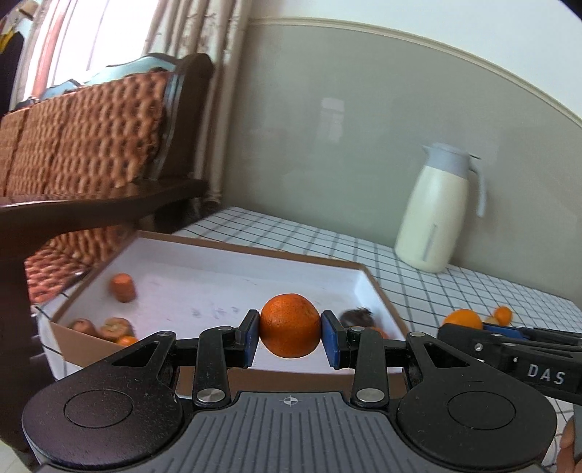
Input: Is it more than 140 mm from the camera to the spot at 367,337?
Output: nope
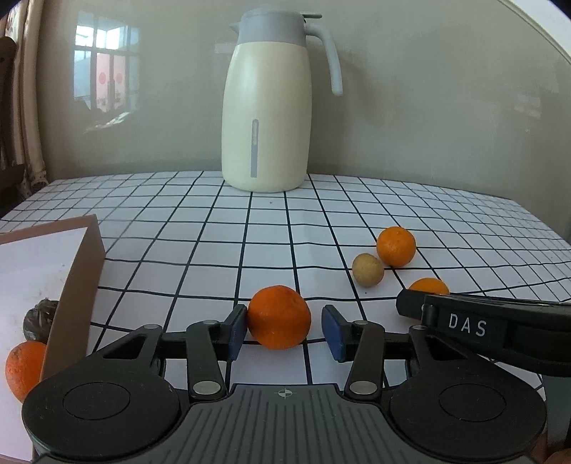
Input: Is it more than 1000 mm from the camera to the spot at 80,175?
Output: nope
